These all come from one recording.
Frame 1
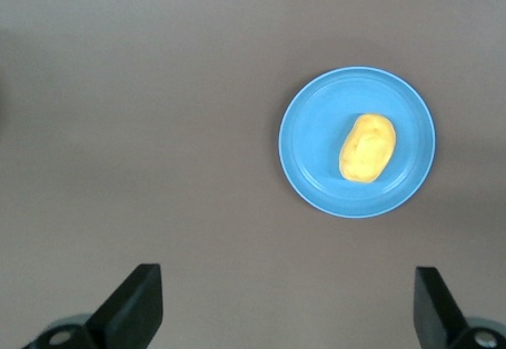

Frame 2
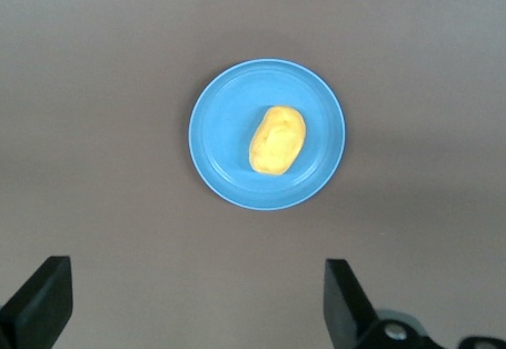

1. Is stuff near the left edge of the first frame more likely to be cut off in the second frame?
Yes.
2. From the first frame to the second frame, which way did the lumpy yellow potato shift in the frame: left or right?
Left.
